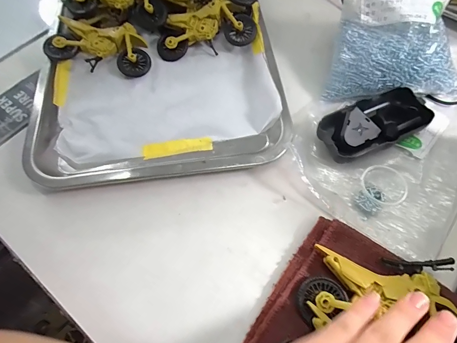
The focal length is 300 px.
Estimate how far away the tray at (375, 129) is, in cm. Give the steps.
Opposite edges: (323, 142), (423, 104)
True size ≈ 10.7 cm
Size in the image = √((423 − 323)² + (142 − 104)²) = 107 px
Distance = focal length × true size ÷ size in the image = 300 × 10.7 ÷ 107 = 30.0 cm
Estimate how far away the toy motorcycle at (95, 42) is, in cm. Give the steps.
Opposite edges: (51, 44), (150, 58)
True size ≈ 11.9 cm
Size in the image = √((150 − 51)² + (58 − 44)²) = 100 px
Distance = focal length × true size ÷ size in the image = 300 × 11.9 ÷ 100 = 35.7 cm
